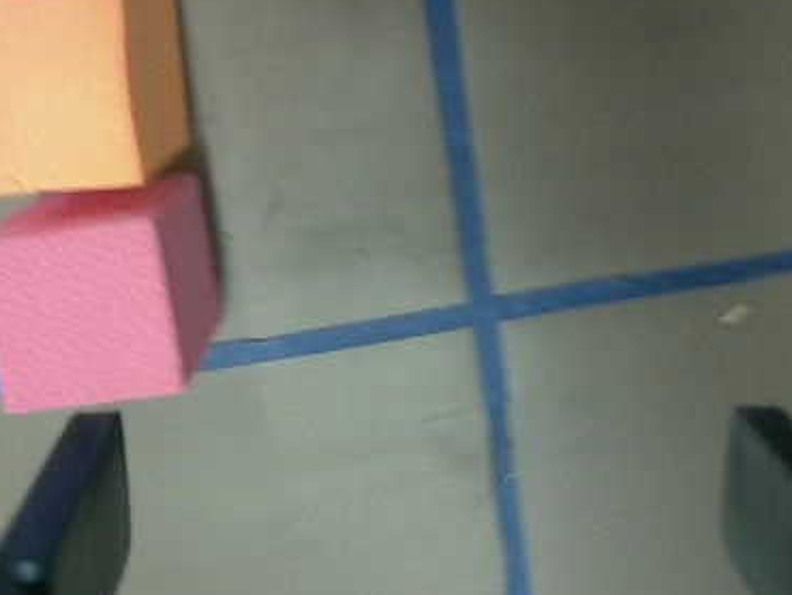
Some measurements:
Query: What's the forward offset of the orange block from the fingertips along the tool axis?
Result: 0.137 m
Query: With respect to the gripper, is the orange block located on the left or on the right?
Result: left
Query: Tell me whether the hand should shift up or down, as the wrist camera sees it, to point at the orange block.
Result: up
